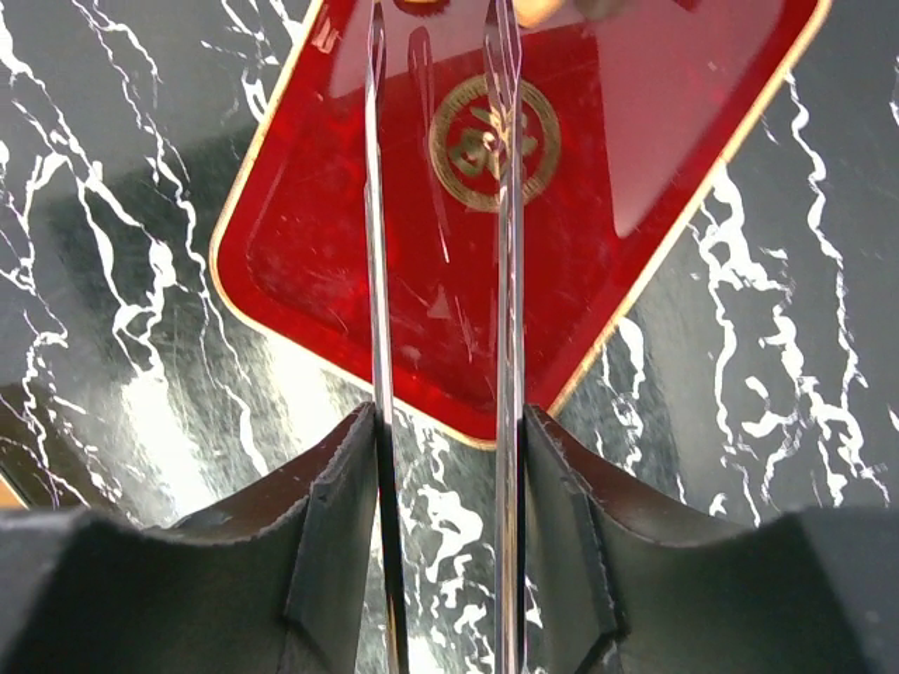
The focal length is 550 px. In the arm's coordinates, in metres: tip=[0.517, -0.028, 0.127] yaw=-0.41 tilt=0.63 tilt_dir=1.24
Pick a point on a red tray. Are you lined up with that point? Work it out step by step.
Red tray: pixel (641, 97)
Spot straight below the gripper: (466, 326)
Gap right in the image ≈ 0.073 m
Gap up in the image ≈ 0.097 m
Image right, in the arm's axes = (cos(yaw), sin(yaw)) = (cos(-0.41), sin(-0.41)) = (0.917, -0.399)
Image up, in the arm's axes = (-sin(yaw), cos(yaw)) = (0.399, 0.917)
Move = gap right * image right + gap up * image up = 0.073 * (0.917, -0.399) + 0.097 * (0.399, 0.917) = (0.106, 0.060) m
Goal = tip + move = (0.517, -0.028) + (0.106, 0.060) = (0.623, 0.032) m
Length of the move = sqrt(0.106^2 + 0.060^2) = 0.122 m
Lined up (within 0.02 m)? 0.122 >= 0.02, so no
